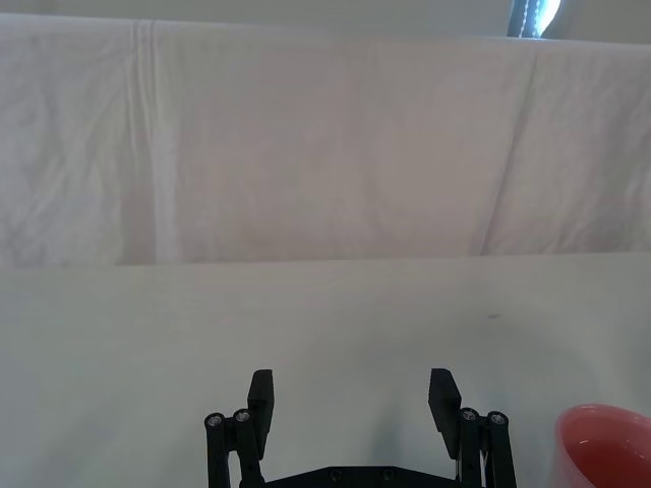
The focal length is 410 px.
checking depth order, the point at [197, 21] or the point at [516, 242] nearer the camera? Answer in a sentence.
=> Of the point at [197, 21] and the point at [516, 242], the camera is closer to the point at [197, 21].
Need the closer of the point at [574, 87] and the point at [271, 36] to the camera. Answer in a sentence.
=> Depth-wise, of the point at [574, 87] and the point at [271, 36], the nearer is the point at [271, 36].
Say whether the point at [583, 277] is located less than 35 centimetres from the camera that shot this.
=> no
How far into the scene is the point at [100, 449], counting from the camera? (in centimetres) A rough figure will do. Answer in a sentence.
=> The point at [100, 449] is at a depth of 30 centimetres.
